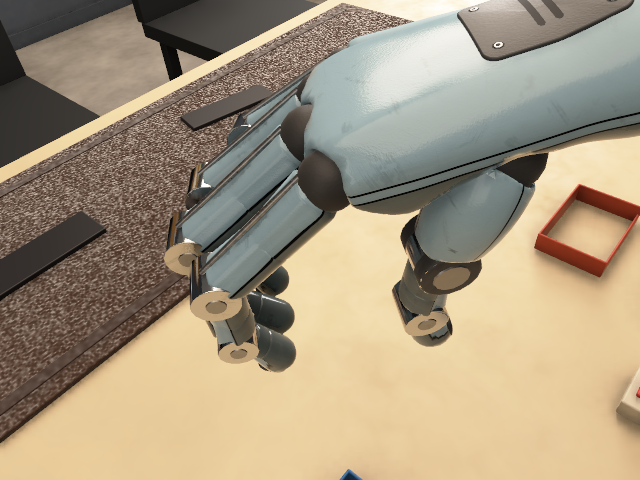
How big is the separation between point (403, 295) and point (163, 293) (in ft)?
1.583

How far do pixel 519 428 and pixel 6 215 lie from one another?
2.317 ft

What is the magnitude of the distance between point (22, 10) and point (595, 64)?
3.481 metres

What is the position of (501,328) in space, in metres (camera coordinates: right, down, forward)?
(0.194, 0.095, 0.585)

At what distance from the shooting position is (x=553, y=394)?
1.726 ft

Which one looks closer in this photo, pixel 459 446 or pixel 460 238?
pixel 460 238

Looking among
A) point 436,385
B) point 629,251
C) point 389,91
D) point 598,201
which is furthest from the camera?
point 598,201

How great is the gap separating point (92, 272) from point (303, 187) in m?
0.588

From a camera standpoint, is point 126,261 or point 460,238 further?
point 126,261

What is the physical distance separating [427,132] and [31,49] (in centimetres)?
342.0

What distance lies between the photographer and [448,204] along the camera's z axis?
0.165m

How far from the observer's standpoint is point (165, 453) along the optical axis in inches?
19.99

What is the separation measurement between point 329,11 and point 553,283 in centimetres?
84.4

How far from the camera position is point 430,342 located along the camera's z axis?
0.233 metres

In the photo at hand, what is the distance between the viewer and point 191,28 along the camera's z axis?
1.841 metres

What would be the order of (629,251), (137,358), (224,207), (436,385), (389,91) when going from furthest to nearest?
(629,251)
(137,358)
(436,385)
(224,207)
(389,91)

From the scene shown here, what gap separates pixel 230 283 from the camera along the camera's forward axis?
178 mm

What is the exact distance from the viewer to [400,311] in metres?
0.220

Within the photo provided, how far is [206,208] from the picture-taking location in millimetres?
191

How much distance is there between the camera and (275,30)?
1.172 metres

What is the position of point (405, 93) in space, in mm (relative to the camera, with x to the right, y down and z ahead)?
(24, -41, 152)

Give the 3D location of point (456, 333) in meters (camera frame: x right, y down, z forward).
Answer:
(0.146, 0.100, 0.584)

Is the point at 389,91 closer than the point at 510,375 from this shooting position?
Yes
